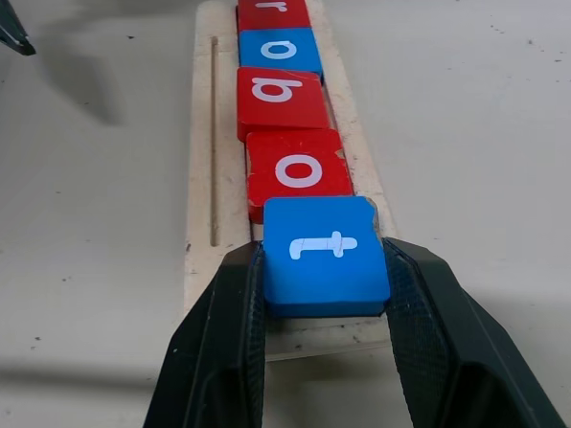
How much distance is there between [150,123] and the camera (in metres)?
0.142

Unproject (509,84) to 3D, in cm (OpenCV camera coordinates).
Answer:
(9.2, -5.3, 15.4)

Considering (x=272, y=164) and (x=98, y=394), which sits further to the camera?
(x=272, y=164)

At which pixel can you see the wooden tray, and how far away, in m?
(203,174), 0.123 m

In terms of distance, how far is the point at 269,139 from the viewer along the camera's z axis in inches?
4.84

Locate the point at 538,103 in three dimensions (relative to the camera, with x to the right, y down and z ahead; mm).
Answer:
(100, -43, 147)

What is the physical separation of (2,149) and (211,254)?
0.092 meters

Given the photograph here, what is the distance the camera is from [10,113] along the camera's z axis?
145mm

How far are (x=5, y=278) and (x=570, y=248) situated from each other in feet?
0.540

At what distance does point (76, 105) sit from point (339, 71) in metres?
0.105

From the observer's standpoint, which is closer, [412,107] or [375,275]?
[375,275]

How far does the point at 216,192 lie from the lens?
119 mm

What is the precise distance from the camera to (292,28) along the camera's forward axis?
0.524 feet

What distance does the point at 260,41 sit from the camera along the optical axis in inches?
6.08

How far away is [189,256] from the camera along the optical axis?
10.7 centimetres

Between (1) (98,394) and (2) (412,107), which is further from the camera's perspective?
(2) (412,107)

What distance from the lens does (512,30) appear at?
0.578ft

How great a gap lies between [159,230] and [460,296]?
0.085 meters
